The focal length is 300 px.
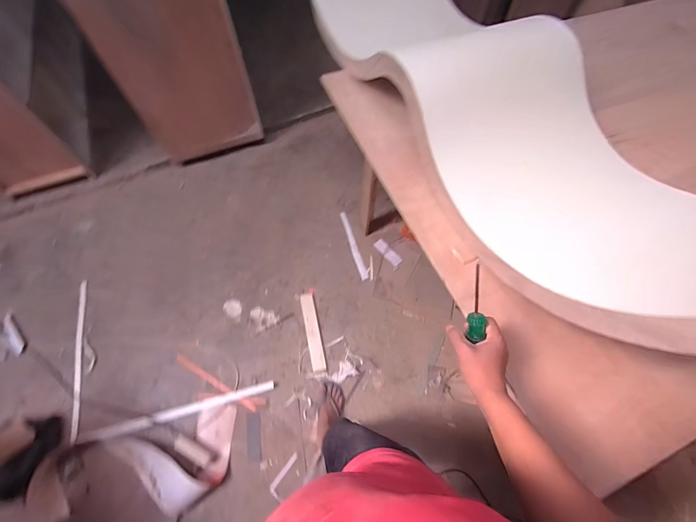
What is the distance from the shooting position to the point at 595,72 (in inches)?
40.79

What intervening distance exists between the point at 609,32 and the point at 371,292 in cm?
141.9

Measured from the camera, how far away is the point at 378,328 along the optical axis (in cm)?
148.7

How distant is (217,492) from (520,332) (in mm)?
1265

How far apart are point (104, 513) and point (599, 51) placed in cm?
248.2

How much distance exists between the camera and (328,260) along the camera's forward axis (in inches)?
65.17

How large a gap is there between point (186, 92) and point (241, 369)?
145.8 centimetres

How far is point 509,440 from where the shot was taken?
41.2 centimetres

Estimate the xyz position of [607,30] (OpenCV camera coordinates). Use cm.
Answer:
(100.8, -89.7, 117.6)

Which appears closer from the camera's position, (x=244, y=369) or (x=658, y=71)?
(x=658, y=71)

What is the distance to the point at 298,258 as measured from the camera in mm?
1649

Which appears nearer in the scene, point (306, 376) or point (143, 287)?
point (306, 376)

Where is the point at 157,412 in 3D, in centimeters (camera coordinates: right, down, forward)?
(-81.4, 64.9, 129.4)

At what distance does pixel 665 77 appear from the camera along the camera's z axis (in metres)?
0.933

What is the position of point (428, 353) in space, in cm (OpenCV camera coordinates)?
(37.6, 43.0, 141.3)

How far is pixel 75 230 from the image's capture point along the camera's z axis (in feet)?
5.406

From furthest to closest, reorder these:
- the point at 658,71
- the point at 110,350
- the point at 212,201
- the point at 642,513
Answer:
the point at 212,201 → the point at 110,350 → the point at 642,513 → the point at 658,71

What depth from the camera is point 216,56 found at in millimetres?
1470

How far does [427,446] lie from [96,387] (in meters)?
1.485

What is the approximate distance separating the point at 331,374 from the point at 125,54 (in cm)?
176.9

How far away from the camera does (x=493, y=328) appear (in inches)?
20.18

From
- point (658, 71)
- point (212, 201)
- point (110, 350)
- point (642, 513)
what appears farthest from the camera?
point (212, 201)
